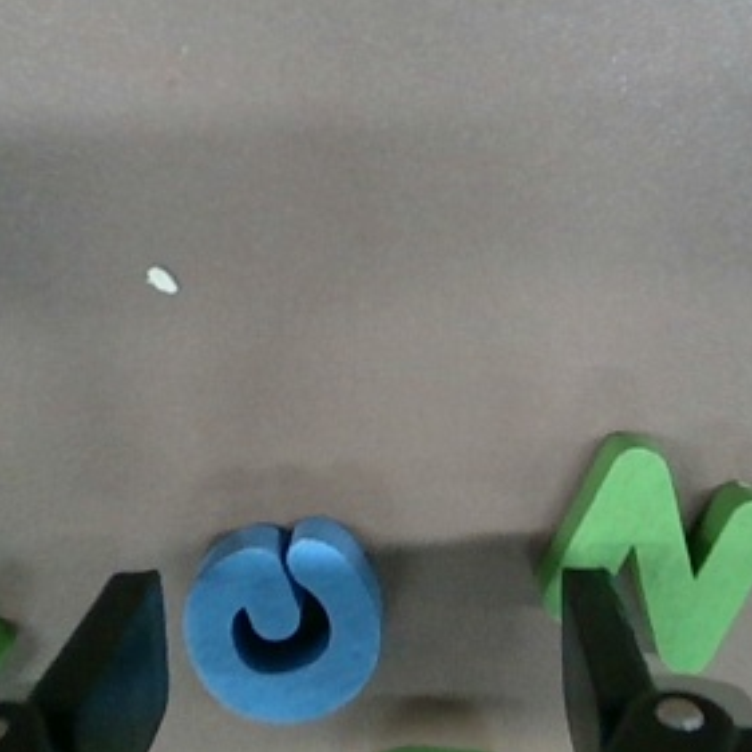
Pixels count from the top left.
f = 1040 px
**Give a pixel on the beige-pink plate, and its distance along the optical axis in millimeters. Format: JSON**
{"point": null, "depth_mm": null}

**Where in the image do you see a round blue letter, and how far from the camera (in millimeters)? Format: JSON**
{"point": [285, 619], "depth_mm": 161}

